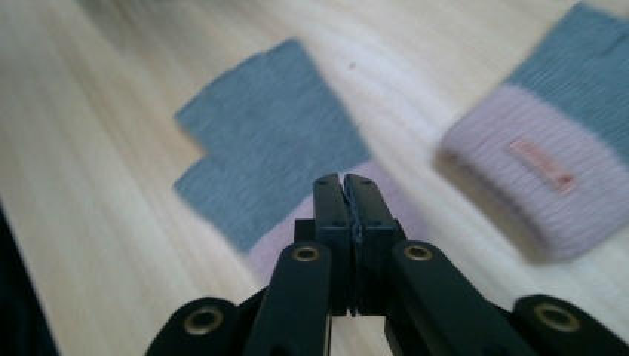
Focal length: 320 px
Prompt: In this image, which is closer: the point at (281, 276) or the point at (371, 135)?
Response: The point at (281, 276).

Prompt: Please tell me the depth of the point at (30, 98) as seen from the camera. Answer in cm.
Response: 23.9 cm.

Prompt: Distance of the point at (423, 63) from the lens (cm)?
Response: 19.4 cm.

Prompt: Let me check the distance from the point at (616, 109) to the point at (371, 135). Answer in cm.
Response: 11.9 cm.

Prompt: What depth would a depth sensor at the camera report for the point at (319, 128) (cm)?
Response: 18.4 cm.

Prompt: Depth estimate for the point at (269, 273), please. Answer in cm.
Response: 17.0 cm.

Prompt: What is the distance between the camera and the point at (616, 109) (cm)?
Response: 15.8 cm.

